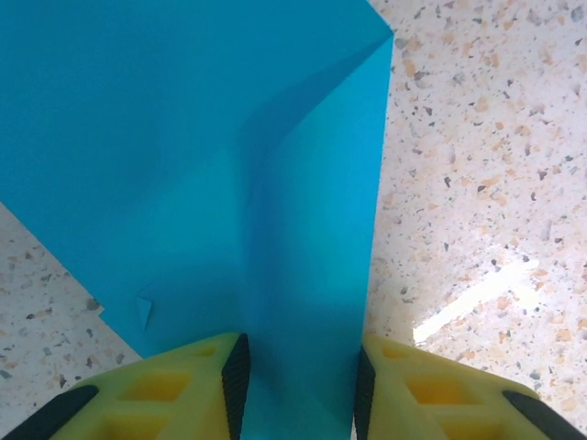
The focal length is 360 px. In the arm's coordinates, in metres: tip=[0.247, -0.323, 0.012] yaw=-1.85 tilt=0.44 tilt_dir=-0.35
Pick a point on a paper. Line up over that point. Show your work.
Paper: at (190, 147)
Spot straight below the gripper: (298, 350)
Offset right in the image ~ -0.028 m
Offset up in the image ~ 0.052 m
Image right, in the arm's axes = (cos(yaw), sin(yaw)) = (cos(-1.85), sin(-1.85)) = (-0.276, -0.961)
Image up, in the arm's axes = (-sin(yaw), cos(yaw)) = (0.961, -0.276)
Move = offset right * image right + offset up * image up = -0.028 * (-0.276, -0.961) + 0.052 * (0.961, -0.276) = (0.058, 0.013) m
New position = tip + move = (0.247, -0.323) + (0.058, 0.013) = (0.305, -0.310) m
Distance to move = sqrt(0.058**2 + 0.013**2) = 0.059 m
Lined up before moving (within 0.02 m)? 0.059 >= 0.02, so no
